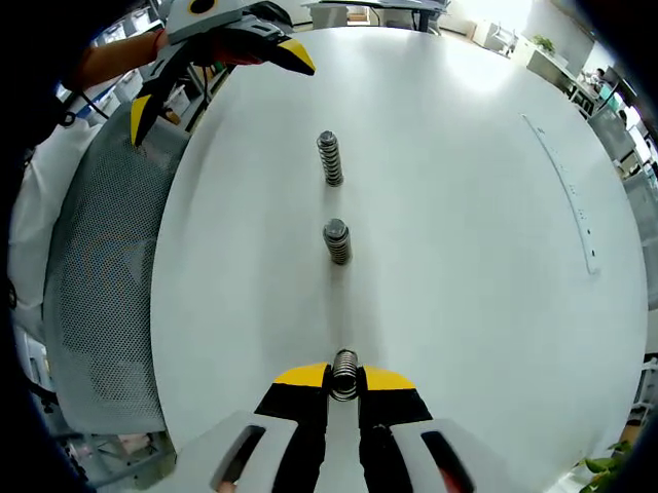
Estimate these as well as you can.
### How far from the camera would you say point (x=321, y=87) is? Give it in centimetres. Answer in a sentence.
In this image, the depth of point (x=321, y=87) is roughly 23.8 centimetres.

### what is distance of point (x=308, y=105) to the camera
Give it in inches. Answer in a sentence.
The distance from the camera to point (x=308, y=105) is 9.0 inches.

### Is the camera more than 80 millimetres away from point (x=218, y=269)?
yes

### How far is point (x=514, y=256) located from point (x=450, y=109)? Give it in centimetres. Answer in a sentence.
The Euclidean distance from point (x=514, y=256) to point (x=450, y=109) measures 21.1 centimetres.

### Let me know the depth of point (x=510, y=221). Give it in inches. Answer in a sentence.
Point (x=510, y=221) appears at a camera distance of 6.8 inches.

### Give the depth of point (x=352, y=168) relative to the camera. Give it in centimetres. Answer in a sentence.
Point (x=352, y=168) sits 19.6 centimetres from the camera.

